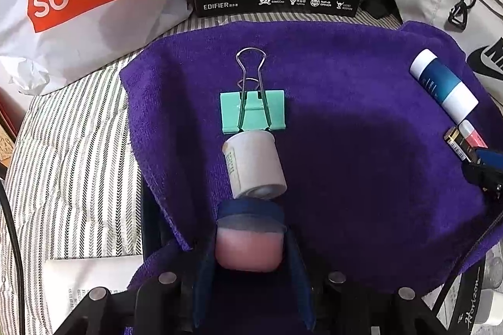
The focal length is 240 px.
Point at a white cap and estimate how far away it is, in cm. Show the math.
Position in the image: (255, 165)
Opposite edges: (245, 131), (261, 198)
Size in pixels = sqrt((261 - 245)^2 + (198 - 131)^2) = 69 px
Physical size ≈ 3.5 cm
Depth = focal length * physical size / size in pixels = 240 * 3.5 / 69 = 12.2 cm
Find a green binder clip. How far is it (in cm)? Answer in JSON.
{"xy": [254, 110], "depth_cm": 14.8}
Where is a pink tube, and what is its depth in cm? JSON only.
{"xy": [249, 250], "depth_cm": 10.8}
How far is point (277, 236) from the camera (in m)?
0.112
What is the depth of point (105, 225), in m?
0.135
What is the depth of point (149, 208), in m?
0.104
